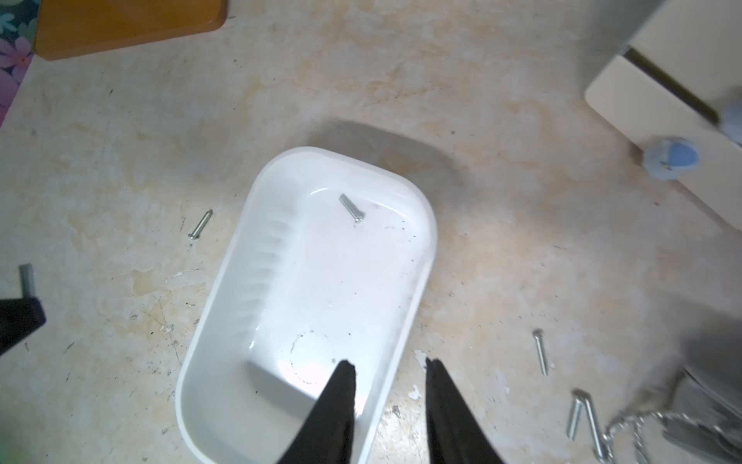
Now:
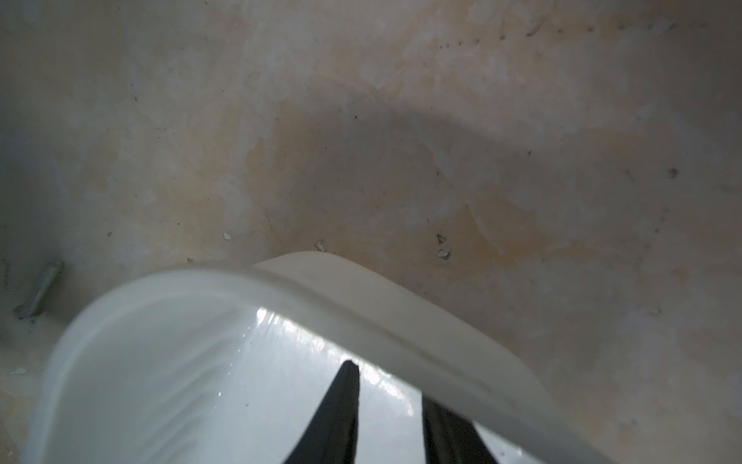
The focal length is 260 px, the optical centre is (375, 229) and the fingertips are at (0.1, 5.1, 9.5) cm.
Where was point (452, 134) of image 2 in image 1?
[374, 132]
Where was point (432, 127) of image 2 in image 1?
[366, 131]
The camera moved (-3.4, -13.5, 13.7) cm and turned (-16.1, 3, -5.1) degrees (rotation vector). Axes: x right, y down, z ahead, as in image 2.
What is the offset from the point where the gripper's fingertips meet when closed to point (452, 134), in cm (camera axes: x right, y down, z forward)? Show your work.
Match in image 1: (374, 132)
Lens distortion: small, but non-square pixels can throw off triangulation
Estimated depth ≈ 10.5 cm
Right of the camera ≈ 3.1 cm
Down from the camera ≈ -3.6 cm
From the fingertips = (right, down, depth) − fingertips = (3.1, -3.6, 10.5) − (0.1, 5.1, 9.5) = (3.0, -8.7, 1.0) cm
Between the fingers? no
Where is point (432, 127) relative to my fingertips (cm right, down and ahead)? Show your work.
Match in image 1: (366, 131)
Lens distortion: small, but non-square pixels can throw off triangulation
Estimated depth ≈ 10.5 cm
Right of the camera ≈ 2.3 cm
Down from the camera ≈ -3.8 cm
From the fingertips = (right, down, depth) − fingertips = (2.3, -3.8, 10.5) − (0.1, 5.1, 9.5) = (2.2, -8.9, 1.0) cm
Between the fingers? no
